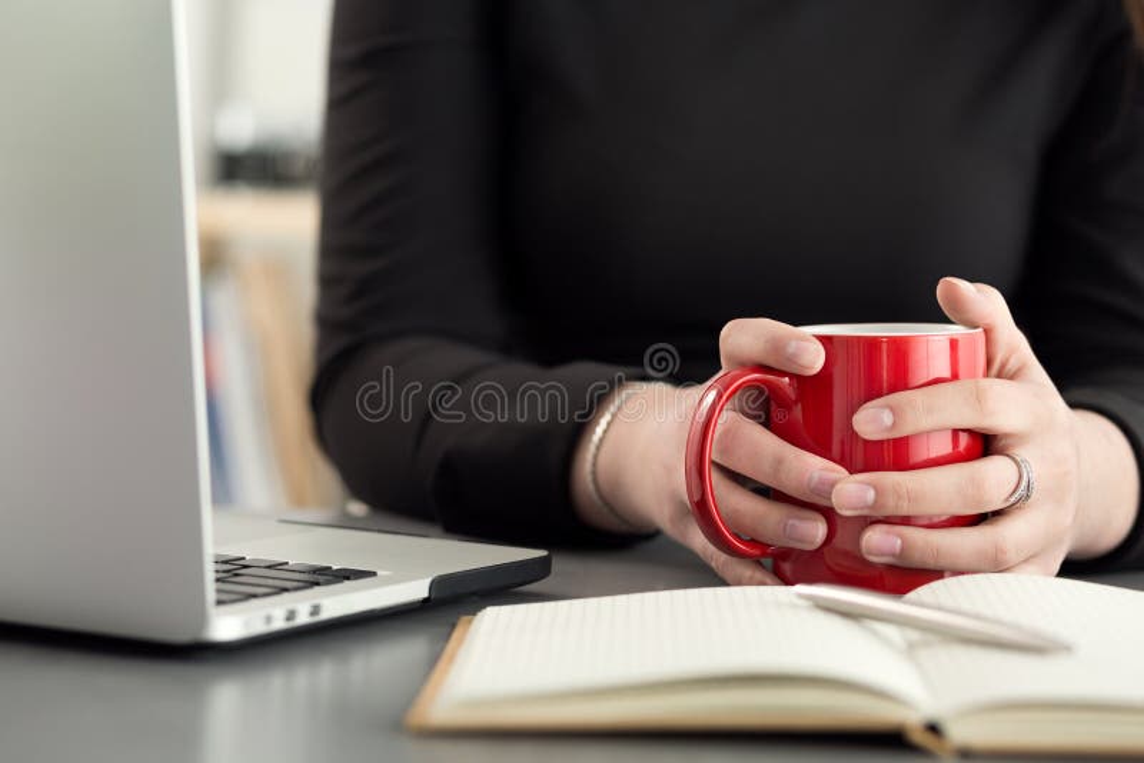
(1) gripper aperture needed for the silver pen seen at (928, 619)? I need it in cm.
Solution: That'd be about 0.8 cm.
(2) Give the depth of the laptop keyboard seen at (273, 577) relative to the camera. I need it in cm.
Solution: It's roughly 69.7 cm from the lens.
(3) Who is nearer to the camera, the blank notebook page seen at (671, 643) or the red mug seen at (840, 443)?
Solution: The blank notebook page is closer.
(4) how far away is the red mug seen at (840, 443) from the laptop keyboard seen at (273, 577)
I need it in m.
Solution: About 0.209 m, straight-line.
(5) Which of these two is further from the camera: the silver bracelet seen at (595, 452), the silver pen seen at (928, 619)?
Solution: The more distant is the silver bracelet.
